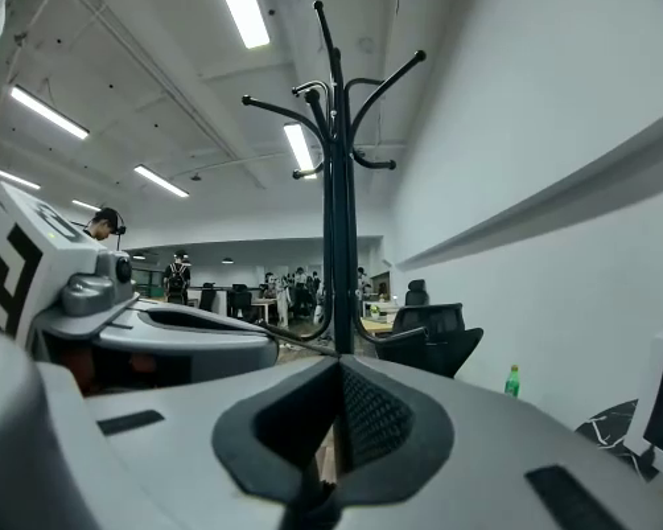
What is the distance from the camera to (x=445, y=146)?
1412 mm

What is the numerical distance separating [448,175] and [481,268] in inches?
32.51

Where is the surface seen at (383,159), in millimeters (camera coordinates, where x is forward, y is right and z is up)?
(2845, 806, 1661)

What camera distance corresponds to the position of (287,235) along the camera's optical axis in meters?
4.17

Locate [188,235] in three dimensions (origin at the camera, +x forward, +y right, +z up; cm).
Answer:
(434.6, -352.9, 69.8)

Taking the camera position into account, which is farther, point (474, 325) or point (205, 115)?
point (205, 115)

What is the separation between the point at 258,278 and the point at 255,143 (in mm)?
2952

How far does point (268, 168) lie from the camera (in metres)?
3.55

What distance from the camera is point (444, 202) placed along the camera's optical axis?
1582 millimetres

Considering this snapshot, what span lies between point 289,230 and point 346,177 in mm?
3979

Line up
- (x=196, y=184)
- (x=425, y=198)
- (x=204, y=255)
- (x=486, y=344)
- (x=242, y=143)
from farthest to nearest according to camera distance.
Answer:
(x=204, y=255)
(x=196, y=184)
(x=242, y=143)
(x=425, y=198)
(x=486, y=344)

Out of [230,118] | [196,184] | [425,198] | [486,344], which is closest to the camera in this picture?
[486,344]

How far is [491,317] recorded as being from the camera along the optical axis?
1132 mm

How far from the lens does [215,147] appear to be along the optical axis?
116.39 inches

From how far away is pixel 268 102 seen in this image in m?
2.10

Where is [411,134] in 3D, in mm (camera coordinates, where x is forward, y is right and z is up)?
(2189, 1018, 1698)

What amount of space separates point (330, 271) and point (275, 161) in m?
3.71

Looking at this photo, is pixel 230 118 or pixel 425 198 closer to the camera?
pixel 425 198

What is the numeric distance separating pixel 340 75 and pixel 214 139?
3.31 m

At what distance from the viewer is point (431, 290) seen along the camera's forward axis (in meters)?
2.28

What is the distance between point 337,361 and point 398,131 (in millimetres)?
2896

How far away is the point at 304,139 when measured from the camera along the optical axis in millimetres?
2134
